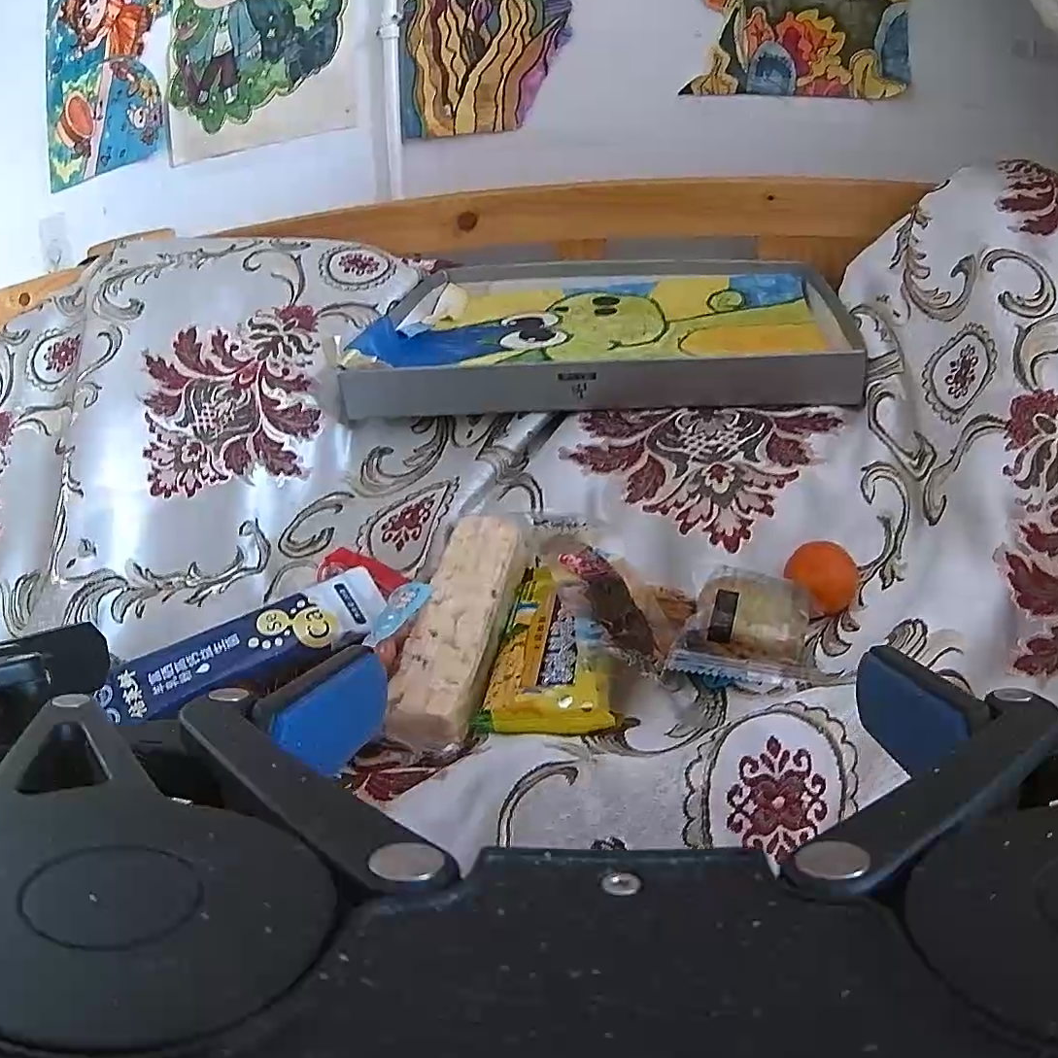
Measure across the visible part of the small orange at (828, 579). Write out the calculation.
Actual span ≈ 3.8 cm
Endpoints: (801, 546), (850, 605)
Span in the image = √((850 - 801)² + (605 - 546)²) = 77 px
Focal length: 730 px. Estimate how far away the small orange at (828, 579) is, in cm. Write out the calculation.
Depth = focal length × actual span / span in the image = 730 × 3.8 / 77 = 36.0 cm
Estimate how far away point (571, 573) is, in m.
0.363
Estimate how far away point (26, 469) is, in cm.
38.2
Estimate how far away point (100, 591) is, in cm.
31.7
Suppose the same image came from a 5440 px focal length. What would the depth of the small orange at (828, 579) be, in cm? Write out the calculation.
Depth = focal length × actual span / span in the image = 5440 × 3.8 / 77 = 268.5 cm
